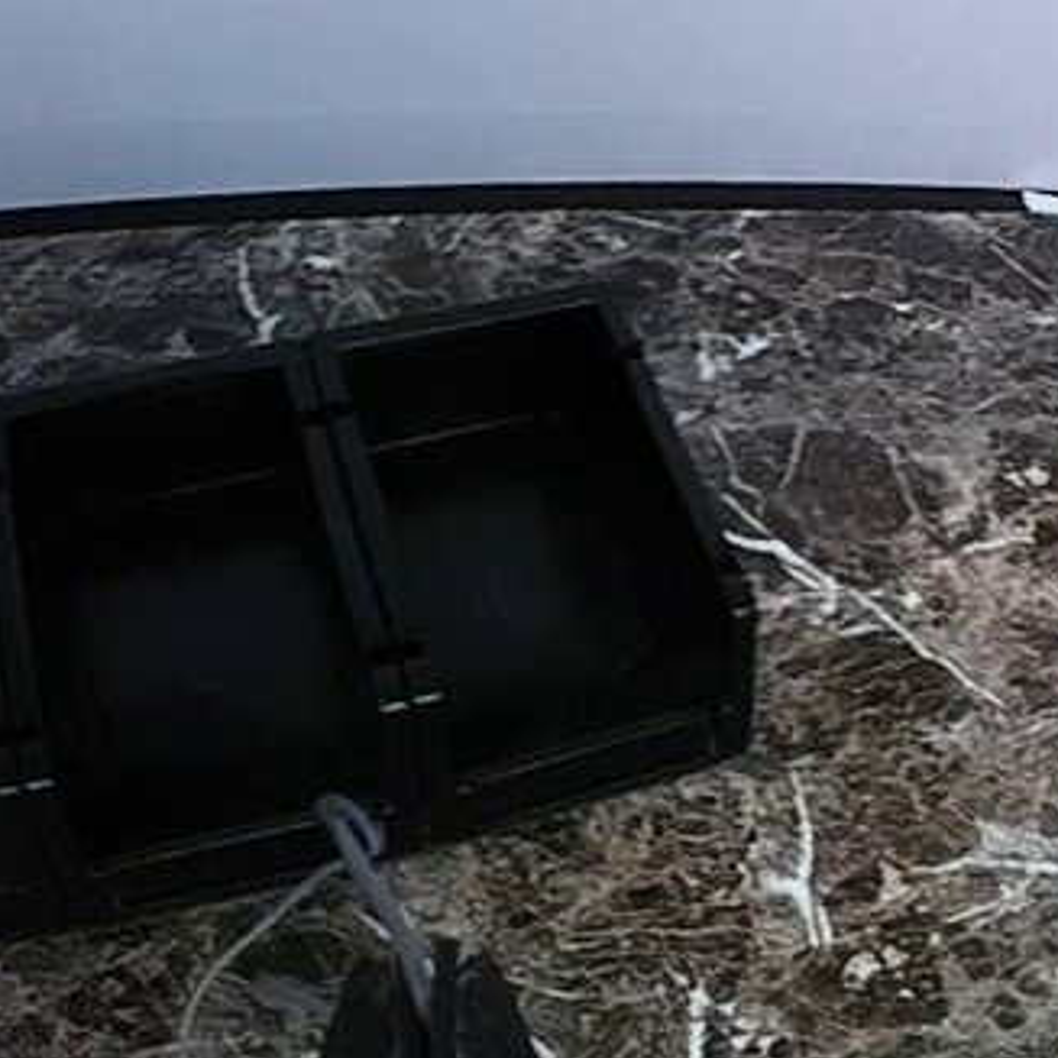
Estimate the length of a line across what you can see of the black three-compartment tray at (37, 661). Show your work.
Actual size ≈ 18.0 cm
Opposite edges: (145, 373), (251, 887)
Apparent size = √((251 − 145)² + (887 − 373)²) = 525 px
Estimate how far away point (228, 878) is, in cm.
33.8
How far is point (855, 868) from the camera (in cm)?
38.1
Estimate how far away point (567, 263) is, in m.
0.529
